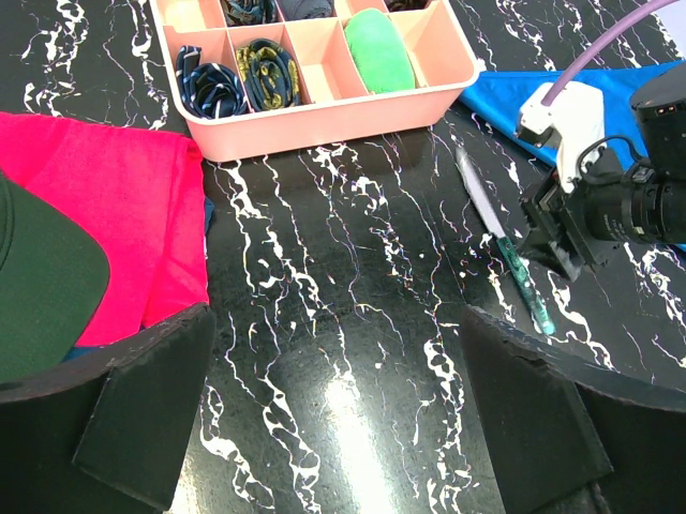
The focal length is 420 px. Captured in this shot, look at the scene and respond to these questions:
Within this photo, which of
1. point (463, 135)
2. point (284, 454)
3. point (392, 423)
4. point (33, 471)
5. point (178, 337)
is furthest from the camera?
point (463, 135)

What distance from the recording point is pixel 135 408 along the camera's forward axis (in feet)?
0.296

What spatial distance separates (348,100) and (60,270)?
11.29 inches

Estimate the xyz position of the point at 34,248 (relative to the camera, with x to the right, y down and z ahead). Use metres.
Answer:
(-0.246, -0.010, 0.328)

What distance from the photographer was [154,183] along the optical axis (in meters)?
0.378

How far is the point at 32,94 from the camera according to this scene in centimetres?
42.0

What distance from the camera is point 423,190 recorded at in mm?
473

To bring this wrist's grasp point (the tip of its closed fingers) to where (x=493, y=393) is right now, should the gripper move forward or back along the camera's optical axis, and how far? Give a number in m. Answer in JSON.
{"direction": "back", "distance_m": 0.031}

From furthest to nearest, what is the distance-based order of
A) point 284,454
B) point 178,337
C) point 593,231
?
point 284,454
point 593,231
point 178,337

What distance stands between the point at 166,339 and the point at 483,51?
59.3 cm

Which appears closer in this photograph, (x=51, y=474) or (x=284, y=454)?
(x=51, y=474)

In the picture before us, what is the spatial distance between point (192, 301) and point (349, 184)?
0.204m

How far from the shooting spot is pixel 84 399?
0.236 feet

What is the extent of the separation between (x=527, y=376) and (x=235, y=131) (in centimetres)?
34.7

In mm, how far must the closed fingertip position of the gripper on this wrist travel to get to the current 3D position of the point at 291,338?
256

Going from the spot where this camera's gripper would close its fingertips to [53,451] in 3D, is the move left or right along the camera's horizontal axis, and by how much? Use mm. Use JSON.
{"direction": "left", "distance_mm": 43}

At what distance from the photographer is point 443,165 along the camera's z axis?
489mm

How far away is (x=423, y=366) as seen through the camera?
41.1 centimetres

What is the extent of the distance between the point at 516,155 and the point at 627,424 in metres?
0.505

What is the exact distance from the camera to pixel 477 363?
131 millimetres

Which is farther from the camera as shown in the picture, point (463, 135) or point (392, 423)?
point (463, 135)

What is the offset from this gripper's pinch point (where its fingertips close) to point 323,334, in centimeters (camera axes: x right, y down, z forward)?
(-1.9, 5.1, 25.3)

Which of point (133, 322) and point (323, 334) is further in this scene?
point (323, 334)

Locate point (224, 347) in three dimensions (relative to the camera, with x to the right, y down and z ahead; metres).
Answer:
(-0.110, 0.079, 0.381)

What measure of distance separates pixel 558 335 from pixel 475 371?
371 millimetres

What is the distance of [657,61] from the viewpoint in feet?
2.046

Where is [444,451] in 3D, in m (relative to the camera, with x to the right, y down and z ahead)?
(0.094, 0.179, 0.390)
